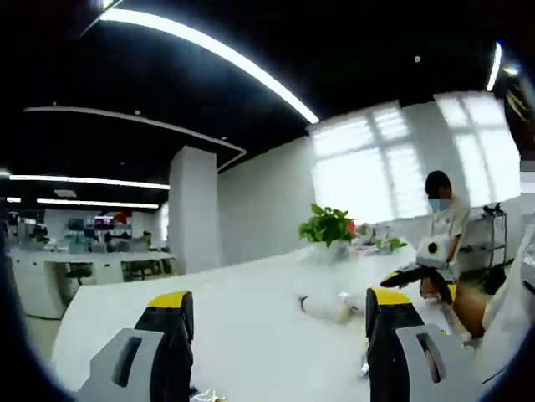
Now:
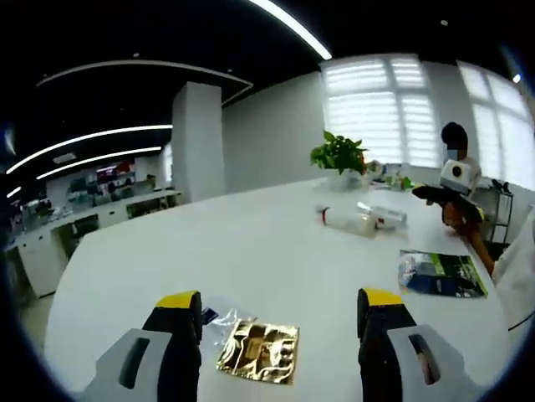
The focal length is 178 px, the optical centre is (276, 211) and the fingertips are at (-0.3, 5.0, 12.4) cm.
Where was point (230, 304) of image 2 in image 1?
[210, 385]
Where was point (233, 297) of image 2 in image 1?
[214, 380]
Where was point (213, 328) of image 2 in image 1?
[196, 401]
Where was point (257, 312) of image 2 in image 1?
[231, 393]
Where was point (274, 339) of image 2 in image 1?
out of view
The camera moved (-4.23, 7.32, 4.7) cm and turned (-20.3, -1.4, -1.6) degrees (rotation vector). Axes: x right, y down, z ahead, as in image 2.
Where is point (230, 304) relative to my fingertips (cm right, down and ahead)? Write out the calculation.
Same point in image 1: (210, 385)
Lens distortion: too large to triangulate
Depth ≈ 18.3 cm
Right of the camera ≈ -5.4 cm
Down from the camera ≈ 10.8 cm
From the fingertips = (right, down, depth) - fingertips = (-5.4, 10.8, 18.3) - (-0.3, 5.0, 12.4) = (-5.1, 5.8, 5.9) cm
Between the fingers? no
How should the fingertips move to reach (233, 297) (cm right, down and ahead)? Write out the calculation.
Same point in image 1: (214, 380)
Lens distortion: too large to triangulate
Depth ≈ 19.5 cm
Right of the camera ≈ -5.2 cm
Down from the camera ≈ 10.5 cm
From the fingertips = (right, down, depth) - fingertips = (-5.2, 10.5, 19.5) - (-0.3, 5.0, 12.4) = (-4.9, 5.5, 7.1) cm
Between the fingers? no
